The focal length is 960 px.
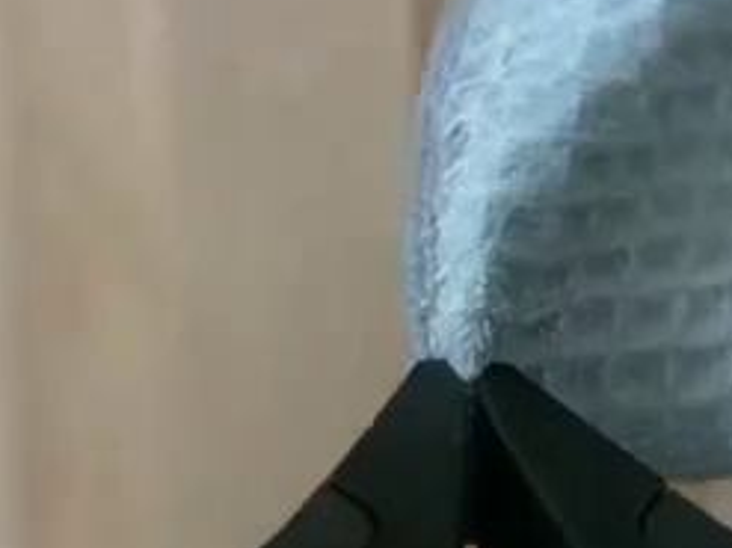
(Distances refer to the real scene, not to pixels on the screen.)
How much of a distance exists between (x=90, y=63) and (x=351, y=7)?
46mm

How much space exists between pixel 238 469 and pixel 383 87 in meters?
0.07

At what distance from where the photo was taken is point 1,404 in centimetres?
16.4

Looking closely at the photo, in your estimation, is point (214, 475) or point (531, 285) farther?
point (214, 475)

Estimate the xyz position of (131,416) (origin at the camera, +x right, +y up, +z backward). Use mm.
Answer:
(-38, -23, -159)

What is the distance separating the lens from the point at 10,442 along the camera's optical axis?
16.4 centimetres

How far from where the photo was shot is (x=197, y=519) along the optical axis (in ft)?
0.51

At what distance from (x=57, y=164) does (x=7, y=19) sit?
1.12 inches

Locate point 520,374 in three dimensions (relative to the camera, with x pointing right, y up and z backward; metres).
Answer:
(0.016, -0.011, -0.102)

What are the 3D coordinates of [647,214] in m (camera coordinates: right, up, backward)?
(0.036, 0.008, -0.122)

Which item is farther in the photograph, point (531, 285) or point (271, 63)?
point (271, 63)

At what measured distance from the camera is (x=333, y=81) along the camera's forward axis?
0.15 meters

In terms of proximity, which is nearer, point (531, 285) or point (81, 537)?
point (531, 285)

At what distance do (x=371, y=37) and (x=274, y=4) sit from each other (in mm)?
18

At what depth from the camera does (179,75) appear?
160mm

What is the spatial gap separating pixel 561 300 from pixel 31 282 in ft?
0.31

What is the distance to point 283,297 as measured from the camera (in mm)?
154

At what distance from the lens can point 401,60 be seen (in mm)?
152

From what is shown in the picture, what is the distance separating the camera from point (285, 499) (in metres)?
0.15

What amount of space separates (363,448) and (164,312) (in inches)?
3.26

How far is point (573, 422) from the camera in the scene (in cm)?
8.7
